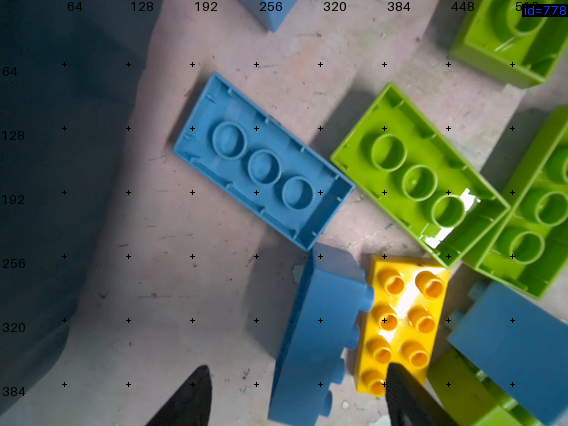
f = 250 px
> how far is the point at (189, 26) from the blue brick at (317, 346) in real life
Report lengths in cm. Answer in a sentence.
The segment joining the blue brick at (317, 346) and the point at (189, 26) has a length of 12.2 cm.
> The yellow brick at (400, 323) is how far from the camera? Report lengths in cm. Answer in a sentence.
The camera is separated from the yellow brick at (400, 323) by 10.8 cm.
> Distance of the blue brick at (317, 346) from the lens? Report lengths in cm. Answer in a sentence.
Seen from the camera, the blue brick at (317, 346) lies at a depth of 9.1 cm.
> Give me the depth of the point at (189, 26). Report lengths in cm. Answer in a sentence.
The point at (189, 26) is at a depth of 10.1 cm.
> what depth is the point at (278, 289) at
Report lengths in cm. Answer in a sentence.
From the look of it, the point at (278, 289) is 11.9 cm from the camera.
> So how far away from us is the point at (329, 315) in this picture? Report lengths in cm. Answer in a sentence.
The range from the camera to the point at (329, 315) is 8.8 cm.
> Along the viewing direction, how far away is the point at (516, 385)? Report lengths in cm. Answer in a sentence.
Seen from the camera, the point at (516, 385) lies at a depth of 8.7 cm.
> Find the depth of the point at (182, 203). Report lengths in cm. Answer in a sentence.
The depth at the point at (182, 203) is 11.5 cm.
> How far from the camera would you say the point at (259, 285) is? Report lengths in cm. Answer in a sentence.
Relative to the camera, the point at (259, 285) sits at a depth of 11.9 cm.
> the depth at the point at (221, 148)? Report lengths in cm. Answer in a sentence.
Looking through the camera, the point at (221, 148) is about 10.0 cm away.
